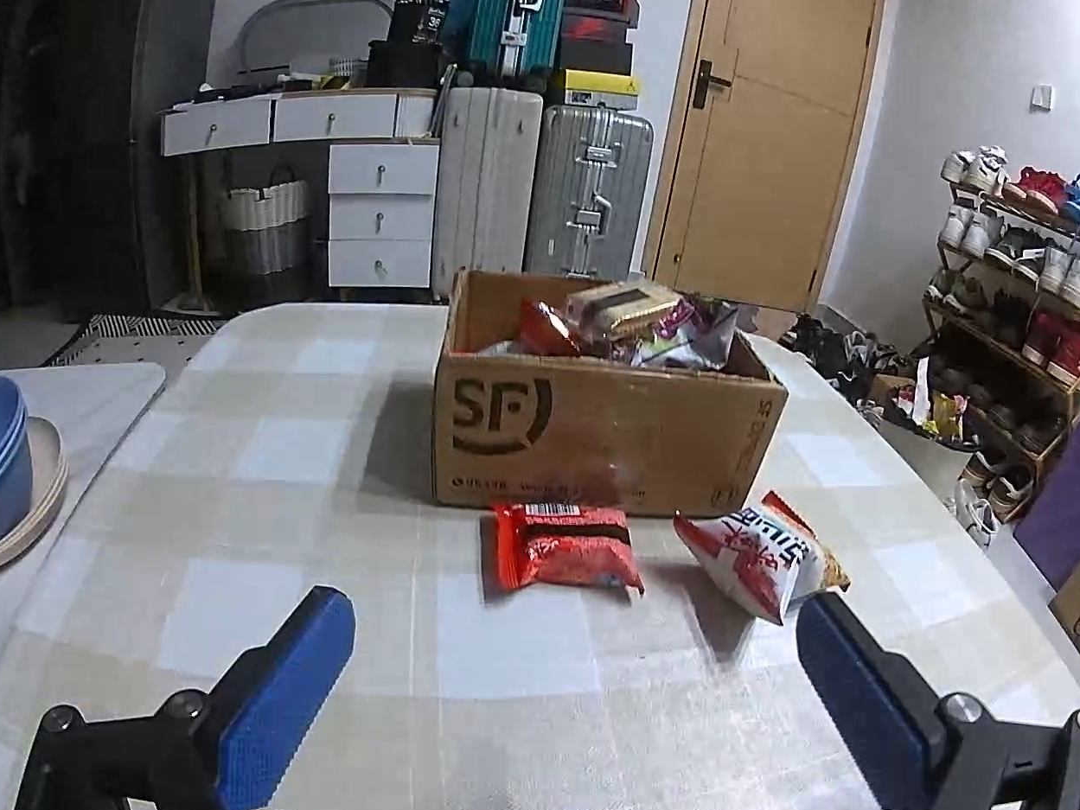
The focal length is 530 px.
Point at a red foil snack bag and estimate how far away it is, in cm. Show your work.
Location: (565, 556)
Endpoints: (484, 547), (632, 549)
Span in the image = √((632 − 484)² + (549 − 547)²) = 148 px
Real span ≈ 8.5 cm
Distance = focal length × real span / span in the image = 530 × 8.5 / 148 = 30.4 cm
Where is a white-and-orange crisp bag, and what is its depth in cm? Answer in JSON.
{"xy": [759, 560], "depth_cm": 26.8}
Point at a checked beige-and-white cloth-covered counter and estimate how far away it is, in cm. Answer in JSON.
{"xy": [331, 450], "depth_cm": 34.6}
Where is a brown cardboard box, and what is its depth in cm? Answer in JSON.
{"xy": [608, 433], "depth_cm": 30.6}
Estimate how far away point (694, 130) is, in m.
2.252
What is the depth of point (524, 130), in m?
1.614
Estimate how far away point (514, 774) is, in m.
0.193
